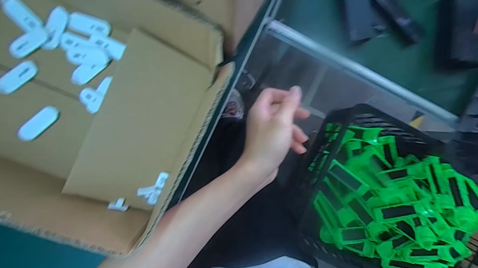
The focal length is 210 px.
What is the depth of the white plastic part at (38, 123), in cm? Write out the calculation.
Edges: (19, 139), (56, 109)
Actual size ≈ 5.8 cm
Size in pixels = sqrt((56 - 19)^2 + (139 - 109)^2) = 48 px
Distance = focal length * actual size / size in pixels = 210 * 5.8 / 48 = 25.4 cm
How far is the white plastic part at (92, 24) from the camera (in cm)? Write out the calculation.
Edges: (69, 19), (110, 32)
Actual size ≈ 5.2 cm
Size in pixels = sqrt((110 - 69)^2 + (32 - 19)^2) = 43 px
Distance = focal length * actual size / size in pixels = 210 * 5.2 / 43 = 25.4 cm
